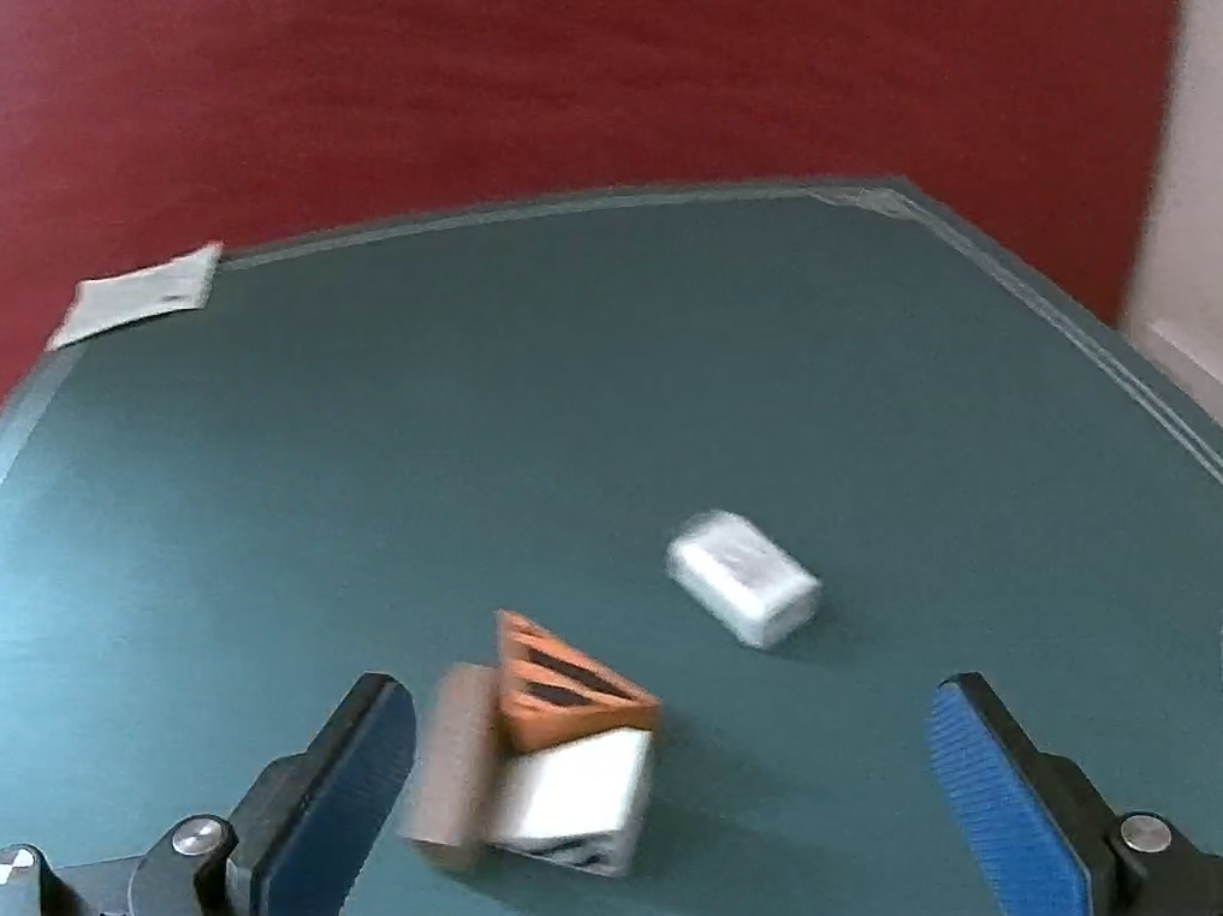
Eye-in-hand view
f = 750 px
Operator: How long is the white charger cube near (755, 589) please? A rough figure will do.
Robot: 5 cm
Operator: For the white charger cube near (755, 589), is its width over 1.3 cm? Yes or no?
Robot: Yes
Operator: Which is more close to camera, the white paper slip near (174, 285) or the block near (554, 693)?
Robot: The block
